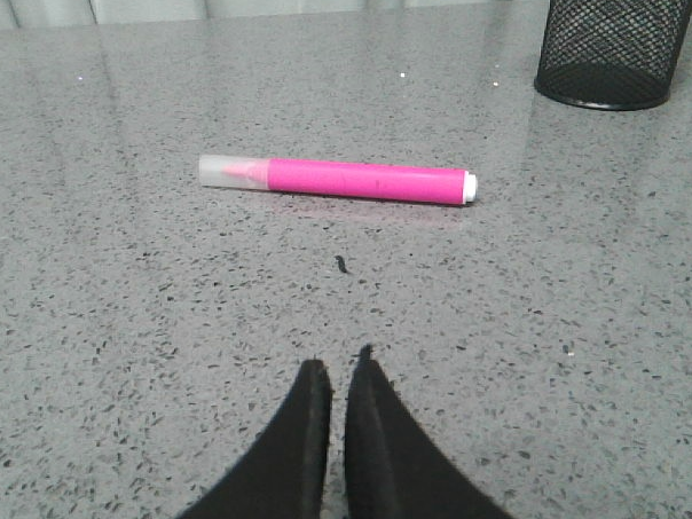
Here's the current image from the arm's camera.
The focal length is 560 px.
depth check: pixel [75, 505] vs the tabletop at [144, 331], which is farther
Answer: The tabletop at [144, 331]
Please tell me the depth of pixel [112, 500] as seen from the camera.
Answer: About 15 centimetres
